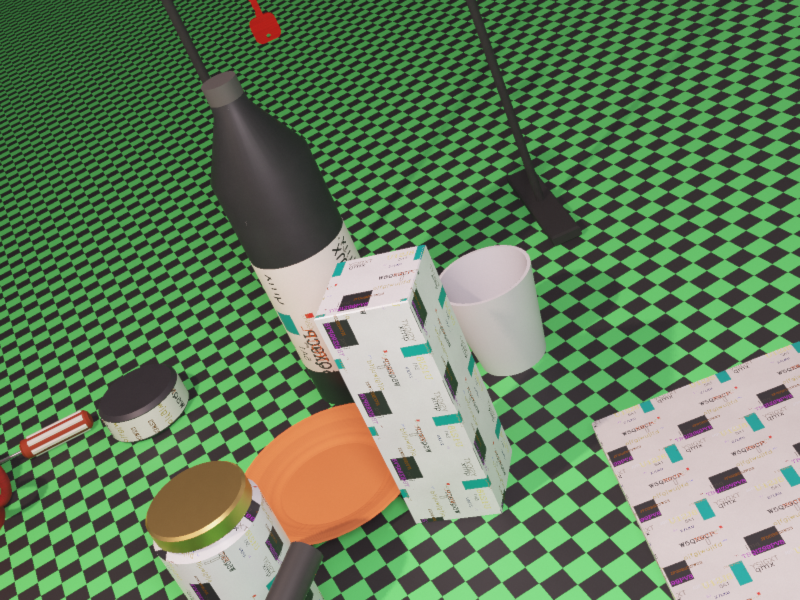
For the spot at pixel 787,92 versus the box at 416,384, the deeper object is the spot at pixel 787,92.
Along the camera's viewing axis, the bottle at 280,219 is 37.1 inches out.
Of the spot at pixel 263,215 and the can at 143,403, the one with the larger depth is the can at 143,403.
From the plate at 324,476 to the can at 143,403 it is 9.3 inches.
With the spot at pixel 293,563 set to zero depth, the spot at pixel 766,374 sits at 6.9 inches.
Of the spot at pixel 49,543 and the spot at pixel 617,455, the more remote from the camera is the spot at pixel 49,543.
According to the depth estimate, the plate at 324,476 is 38.3 inches from the camera.
